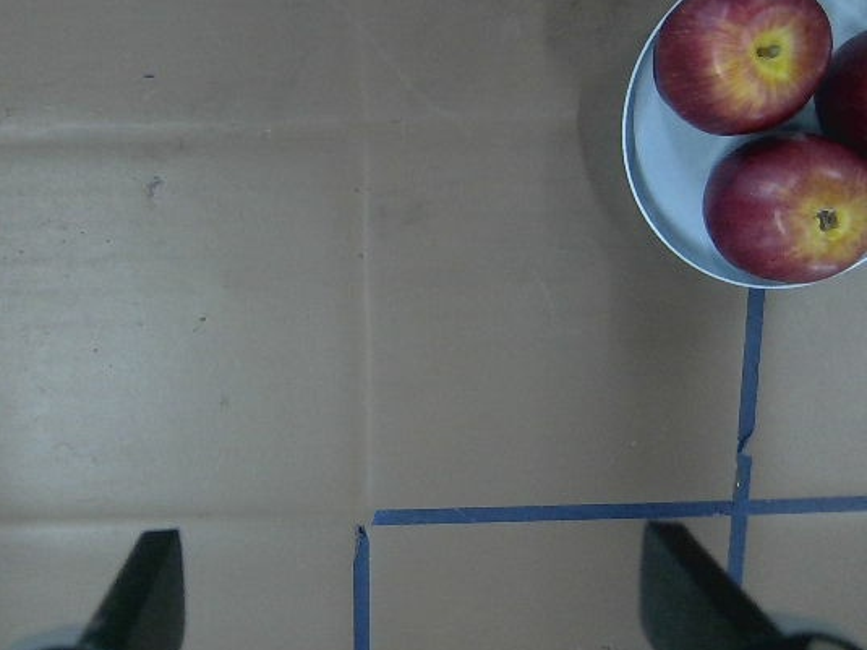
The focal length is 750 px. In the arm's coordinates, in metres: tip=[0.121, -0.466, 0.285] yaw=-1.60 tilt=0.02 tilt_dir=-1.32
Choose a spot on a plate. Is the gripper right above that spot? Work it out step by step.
Plate: at (670, 158)
Spot straight below the gripper: (368, 325)
Gap right in the image: about 0.171 m
Gap up in the image: about 0.093 m
Image right, in the arm's axes = (cos(yaw), sin(yaw)) = (cos(-1.60), sin(-1.60)) = (-0.029, -1.000)
Image up, in the arm's axes = (-sin(yaw), cos(yaw)) = (1.000, -0.029)
Move = gap right * image right + gap up * image up = 0.171 * (-0.029, -1.000) + 0.093 * (1.000, -0.029) = (0.088, -0.174) m
Target = tip + move = (0.121, -0.466) + (0.088, -0.174) = (0.209, -0.640) m
Distance to move = sqrt(0.088^2 + (-0.174)^2) = 0.195 m
Lined up (within 0.02 m)? 0.195 >= 0.02, so no
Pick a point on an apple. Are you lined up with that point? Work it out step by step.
Apple: at (743, 49)
Spot straight below the gripper: (368, 325)
Gap right in the image: about 0.177 m
Gap up in the image: about 0.139 m
Image right, in the arm's axes = (cos(yaw), sin(yaw)) = (cos(-1.60), sin(-1.60)) = (-0.029, -1.000)
Image up, in the arm's axes = (-sin(yaw), cos(yaw)) = (1.000, -0.029)
Move = gap right * image right + gap up * image up = 0.177 * (-0.029, -1.000) + 0.139 * (1.000, -0.029) = (0.134, -0.181) m
Target = tip + move = (0.121, -0.466) + (0.134, -0.181) = (0.255, -0.647) m
Distance to move = sqrt(0.134^2 + (-0.181)^2) = 0.225 m
Lined up (within 0.02 m)? 0.225 >= 0.02, so no
